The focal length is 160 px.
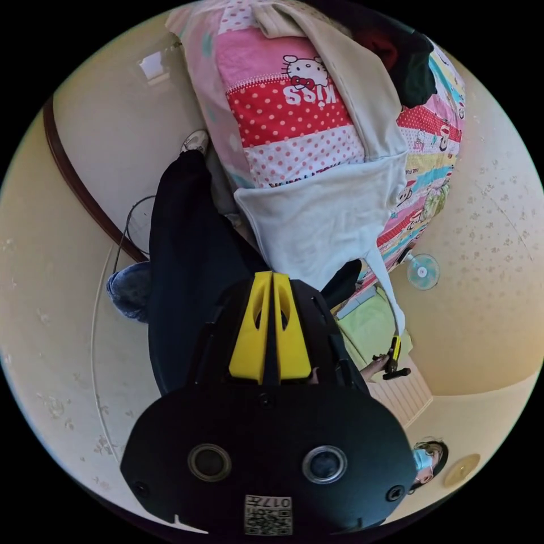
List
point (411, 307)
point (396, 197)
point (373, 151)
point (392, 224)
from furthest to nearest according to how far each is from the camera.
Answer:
point (411, 307)
point (392, 224)
point (396, 197)
point (373, 151)

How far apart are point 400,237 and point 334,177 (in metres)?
1.06

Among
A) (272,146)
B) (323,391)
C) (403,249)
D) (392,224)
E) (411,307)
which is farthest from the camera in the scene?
(411,307)

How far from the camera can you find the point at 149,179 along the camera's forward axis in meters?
0.56

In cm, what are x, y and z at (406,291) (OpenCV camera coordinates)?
(193.4, 20.8, 187.9)

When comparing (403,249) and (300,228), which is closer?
(300,228)

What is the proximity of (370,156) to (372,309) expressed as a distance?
8.109ft

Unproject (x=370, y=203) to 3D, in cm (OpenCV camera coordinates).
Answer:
(34.7, -26.8, 47.9)

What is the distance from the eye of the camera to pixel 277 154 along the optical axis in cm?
23.8

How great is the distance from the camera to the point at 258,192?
31.8 centimetres

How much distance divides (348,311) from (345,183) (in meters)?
2.31

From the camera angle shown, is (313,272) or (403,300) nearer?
(313,272)

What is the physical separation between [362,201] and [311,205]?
0.785 ft

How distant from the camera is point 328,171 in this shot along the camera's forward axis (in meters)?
0.29

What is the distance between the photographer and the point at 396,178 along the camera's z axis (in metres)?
0.43

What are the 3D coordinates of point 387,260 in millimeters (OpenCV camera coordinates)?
(999, -150, 1200)

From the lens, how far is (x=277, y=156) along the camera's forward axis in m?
0.24

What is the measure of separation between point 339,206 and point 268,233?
8.72 inches

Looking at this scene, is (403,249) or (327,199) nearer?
(327,199)

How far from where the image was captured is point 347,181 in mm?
342

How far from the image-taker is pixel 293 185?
0.29 meters

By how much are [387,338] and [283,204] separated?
2.70 m

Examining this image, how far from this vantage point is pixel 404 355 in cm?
188.9
